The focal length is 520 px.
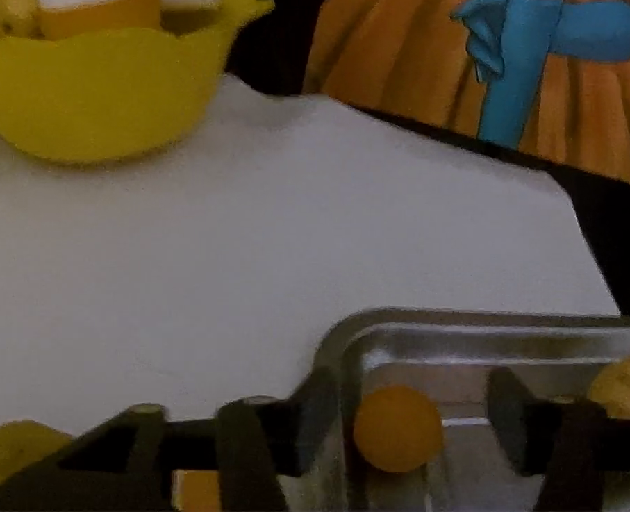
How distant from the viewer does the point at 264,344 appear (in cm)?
23.2

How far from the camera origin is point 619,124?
620 mm

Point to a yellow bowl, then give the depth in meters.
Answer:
[101,92], 0.252 meters

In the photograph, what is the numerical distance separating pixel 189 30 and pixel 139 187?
12.2cm

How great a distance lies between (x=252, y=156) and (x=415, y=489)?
0.794 ft

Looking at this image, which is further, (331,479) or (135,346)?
(135,346)

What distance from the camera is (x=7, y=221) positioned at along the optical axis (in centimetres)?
25.7

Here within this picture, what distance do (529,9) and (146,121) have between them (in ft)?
1.626

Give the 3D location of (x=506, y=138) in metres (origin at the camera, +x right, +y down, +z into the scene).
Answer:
(0.259, -0.163, 0.662)

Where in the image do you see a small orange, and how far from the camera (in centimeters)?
(399, 428), 17.8 centimeters

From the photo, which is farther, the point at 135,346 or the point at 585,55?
the point at 585,55

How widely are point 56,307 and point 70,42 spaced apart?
0.408ft

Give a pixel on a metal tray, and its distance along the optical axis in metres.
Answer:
[496, 327], 0.236 metres

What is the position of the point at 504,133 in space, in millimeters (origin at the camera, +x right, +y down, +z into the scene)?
(256, -169, 658)

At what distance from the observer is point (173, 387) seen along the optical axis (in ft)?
0.673

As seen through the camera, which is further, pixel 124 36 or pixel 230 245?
pixel 230 245

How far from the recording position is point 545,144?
2.158 feet

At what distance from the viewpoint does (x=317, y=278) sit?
271 mm

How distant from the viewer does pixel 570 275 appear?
316mm

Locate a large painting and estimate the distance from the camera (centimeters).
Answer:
(545, 48), 57.3 centimeters

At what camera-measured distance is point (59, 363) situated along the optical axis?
0.659 ft
